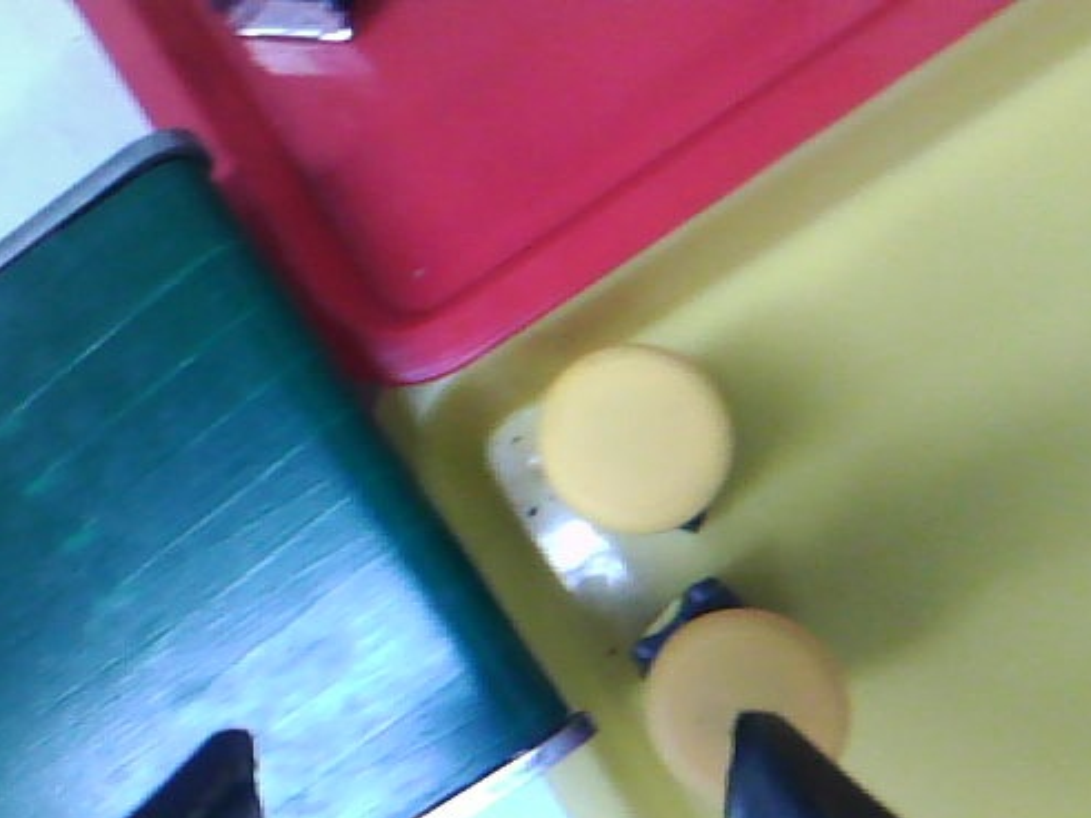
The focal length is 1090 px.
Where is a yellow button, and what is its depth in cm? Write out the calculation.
Location: (636, 427)
Endpoints: (538, 439), (732, 439)
Apparent size = 732 - 538 = 194 px
Physical size: about 3.8 cm
Distance = focal length * physical size / apparent size = 1090 * 3.8 / 194 = 21.4 cm
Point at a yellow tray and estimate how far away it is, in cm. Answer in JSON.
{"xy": [947, 312], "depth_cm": 28.1}
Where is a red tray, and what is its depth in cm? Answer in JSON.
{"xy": [443, 172], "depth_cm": 30.0}
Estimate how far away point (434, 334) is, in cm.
26.8
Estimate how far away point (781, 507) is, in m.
0.286
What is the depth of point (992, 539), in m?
0.278
